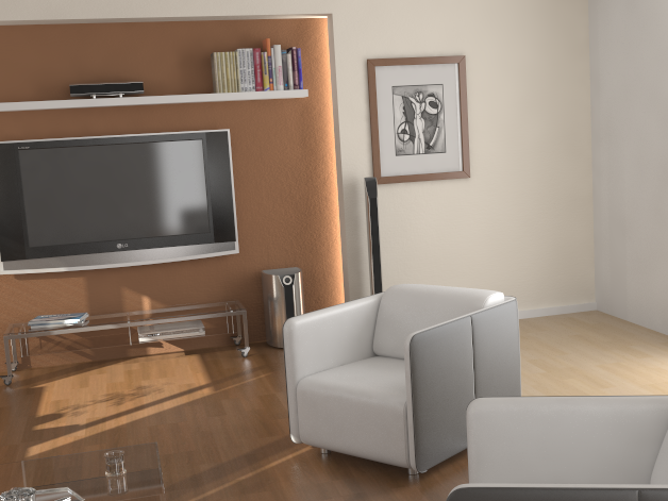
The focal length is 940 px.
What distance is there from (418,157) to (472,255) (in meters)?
0.85

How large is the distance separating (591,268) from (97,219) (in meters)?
3.70

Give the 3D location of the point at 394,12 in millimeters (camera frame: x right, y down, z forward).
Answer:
(426, -1683, 6660)

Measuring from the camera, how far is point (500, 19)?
6843 millimetres

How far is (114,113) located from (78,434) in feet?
7.96

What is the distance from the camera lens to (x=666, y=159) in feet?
20.2

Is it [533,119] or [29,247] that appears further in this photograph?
[533,119]

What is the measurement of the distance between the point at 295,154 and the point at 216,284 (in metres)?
1.10

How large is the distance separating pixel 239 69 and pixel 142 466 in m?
3.58

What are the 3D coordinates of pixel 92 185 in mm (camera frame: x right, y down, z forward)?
(-1633, -439, 6490)

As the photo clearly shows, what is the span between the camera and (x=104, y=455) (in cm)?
357

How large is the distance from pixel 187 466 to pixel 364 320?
111 centimetres

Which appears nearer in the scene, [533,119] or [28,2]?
[28,2]

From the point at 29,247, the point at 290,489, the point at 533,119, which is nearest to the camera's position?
the point at 290,489

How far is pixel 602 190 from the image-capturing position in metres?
7.02

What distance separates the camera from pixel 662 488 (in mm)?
2177

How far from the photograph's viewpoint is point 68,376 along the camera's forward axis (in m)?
6.33

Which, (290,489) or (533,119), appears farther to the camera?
(533,119)

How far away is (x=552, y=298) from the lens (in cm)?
720

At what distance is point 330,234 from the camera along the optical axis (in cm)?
700

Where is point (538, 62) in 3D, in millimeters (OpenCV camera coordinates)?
(1523, -1400, 6949)

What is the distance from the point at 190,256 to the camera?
22.0 ft

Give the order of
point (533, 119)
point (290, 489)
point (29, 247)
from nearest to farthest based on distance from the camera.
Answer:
point (290, 489) → point (29, 247) → point (533, 119)
